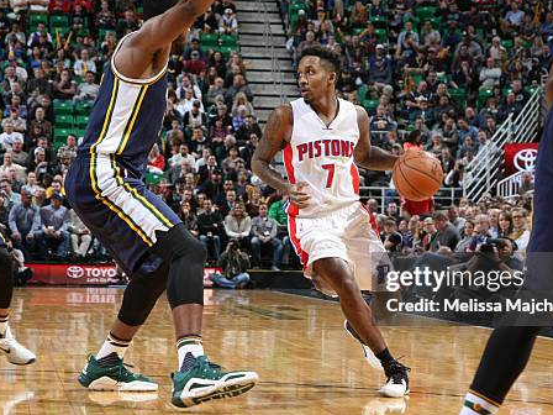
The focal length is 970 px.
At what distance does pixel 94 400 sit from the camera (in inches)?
195

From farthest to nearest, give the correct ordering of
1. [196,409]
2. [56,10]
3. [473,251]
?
1. [56,10]
2. [473,251]
3. [196,409]

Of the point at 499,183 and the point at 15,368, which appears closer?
the point at 15,368

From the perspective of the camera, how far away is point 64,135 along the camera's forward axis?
58.4ft

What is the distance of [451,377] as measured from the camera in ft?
19.5

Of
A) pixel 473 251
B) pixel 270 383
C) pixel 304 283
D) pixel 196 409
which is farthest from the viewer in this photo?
pixel 304 283

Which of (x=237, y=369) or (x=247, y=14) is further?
(x=247, y=14)

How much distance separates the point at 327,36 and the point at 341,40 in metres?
0.38

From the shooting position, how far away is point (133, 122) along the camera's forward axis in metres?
4.92

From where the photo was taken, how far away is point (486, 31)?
2210cm

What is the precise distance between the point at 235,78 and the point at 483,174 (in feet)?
17.1

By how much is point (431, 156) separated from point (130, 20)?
1501 cm

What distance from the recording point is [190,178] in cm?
1626

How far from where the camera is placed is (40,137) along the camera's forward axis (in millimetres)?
17135

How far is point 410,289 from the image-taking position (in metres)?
12.4

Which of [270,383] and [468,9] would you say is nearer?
[270,383]

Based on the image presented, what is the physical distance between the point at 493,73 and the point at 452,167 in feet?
12.3

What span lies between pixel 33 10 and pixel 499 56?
993 cm

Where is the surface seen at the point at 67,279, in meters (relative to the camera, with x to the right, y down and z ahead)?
(-3.40, 1.17, 15.87)

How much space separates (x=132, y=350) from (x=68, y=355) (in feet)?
1.69

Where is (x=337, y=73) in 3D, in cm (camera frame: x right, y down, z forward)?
(39, -86, 620)

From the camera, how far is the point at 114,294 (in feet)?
45.5

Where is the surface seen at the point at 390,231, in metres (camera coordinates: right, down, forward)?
(1.64, 0.35, 13.91)
